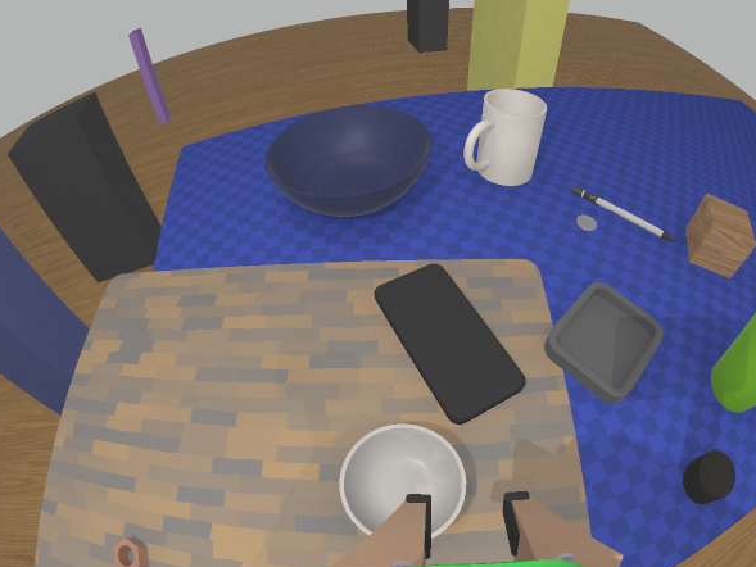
How far away along the pointing direction is the tray seen at (603, 341) from the gripper fingertips, in m? No need to be exact.
Answer:
~0.22 metres.
What's the move from fingertips to the coin seen at (587, 222), per gripper axis, in m? No need to be exact.
Answer:
0.16 metres right, 0.09 metres up, 0.34 metres forward.
Need the left-right offset of the tray seen at (603, 341) wrt the fingertips. (in m) No need to be exact.
Answer:
0.14 metres right.
lateral offset of the cap seen at (709, 477) from the gripper fingers, in m? No need to be exact.
Answer:
0.20 metres right.
my fingertips and the phone seen at (449, 343): how far apart, in m? No need to be exact.
Answer:
~0.21 metres.
If the hand keeps moving straight where it points, how far until the fingertips are level with the bowl seen at (349, 159), in m? No need to be exact.
Answer:
~0.39 metres.
does the bowl seen at (399, 473) fall within 0.3 metres of gripper tips
(Y/N)
Answer:
Y.
Robot, how far are your fingertips from the nut seen at (123, 556), in m? No need to be exact.
Answer:
~0.29 metres.
